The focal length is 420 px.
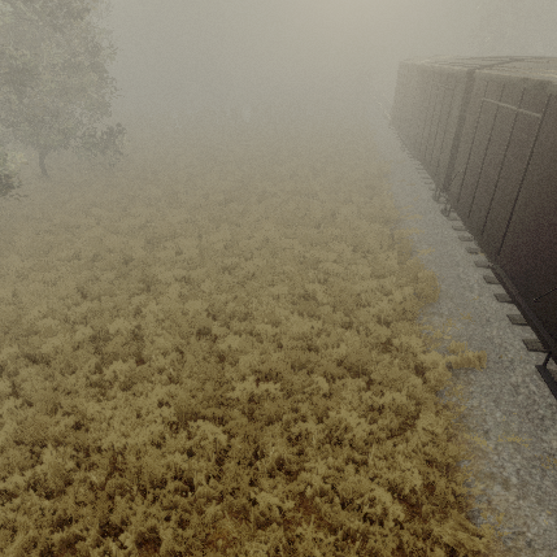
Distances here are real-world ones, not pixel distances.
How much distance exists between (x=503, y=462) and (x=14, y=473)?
8.06 metres

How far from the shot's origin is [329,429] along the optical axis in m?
7.55

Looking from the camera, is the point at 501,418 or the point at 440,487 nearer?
the point at 440,487

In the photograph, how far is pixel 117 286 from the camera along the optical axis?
39.8 feet

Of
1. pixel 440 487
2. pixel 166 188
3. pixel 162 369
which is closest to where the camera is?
pixel 440 487

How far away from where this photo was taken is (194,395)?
26.9 feet

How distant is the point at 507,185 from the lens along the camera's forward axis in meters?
10.1

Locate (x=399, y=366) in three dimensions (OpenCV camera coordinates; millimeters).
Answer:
(2616, 1992, 9324)

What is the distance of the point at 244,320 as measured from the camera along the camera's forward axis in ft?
36.7

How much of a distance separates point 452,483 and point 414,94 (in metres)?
21.3

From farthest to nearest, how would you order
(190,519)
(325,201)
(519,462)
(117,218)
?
(325,201) → (117,218) → (519,462) → (190,519)

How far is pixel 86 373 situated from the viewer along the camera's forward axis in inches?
341

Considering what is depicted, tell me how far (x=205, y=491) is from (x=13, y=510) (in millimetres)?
3091

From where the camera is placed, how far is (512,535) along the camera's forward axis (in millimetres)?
5656

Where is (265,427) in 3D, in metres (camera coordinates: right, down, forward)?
(-0.26, 2.80, 7.48)

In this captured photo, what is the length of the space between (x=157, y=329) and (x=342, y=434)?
5.25 m

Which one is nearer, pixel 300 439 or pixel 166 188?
pixel 300 439

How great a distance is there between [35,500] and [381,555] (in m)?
5.25

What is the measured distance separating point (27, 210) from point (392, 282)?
54.5 feet

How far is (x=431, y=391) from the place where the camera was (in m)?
8.65

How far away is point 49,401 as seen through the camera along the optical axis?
7.51 meters

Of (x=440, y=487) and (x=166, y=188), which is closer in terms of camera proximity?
(x=440, y=487)

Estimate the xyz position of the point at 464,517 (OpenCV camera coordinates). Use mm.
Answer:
(2617, 3415, 5859)
